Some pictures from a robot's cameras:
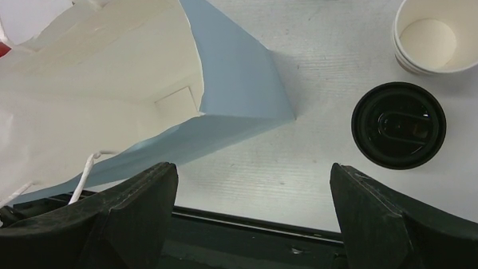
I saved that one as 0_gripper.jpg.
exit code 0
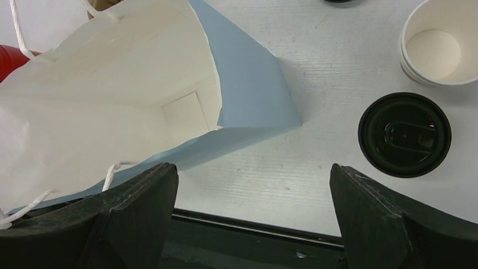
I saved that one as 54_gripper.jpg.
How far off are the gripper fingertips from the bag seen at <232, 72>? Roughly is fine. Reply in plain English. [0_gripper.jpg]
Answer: About 11 centimetres.
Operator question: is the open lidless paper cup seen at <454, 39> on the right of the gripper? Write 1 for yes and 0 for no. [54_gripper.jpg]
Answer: 1
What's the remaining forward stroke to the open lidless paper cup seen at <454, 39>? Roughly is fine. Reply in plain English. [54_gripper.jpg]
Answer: Close to 22 centimetres.
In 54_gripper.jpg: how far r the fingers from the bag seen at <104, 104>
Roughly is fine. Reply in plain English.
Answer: Close to 31 centimetres.
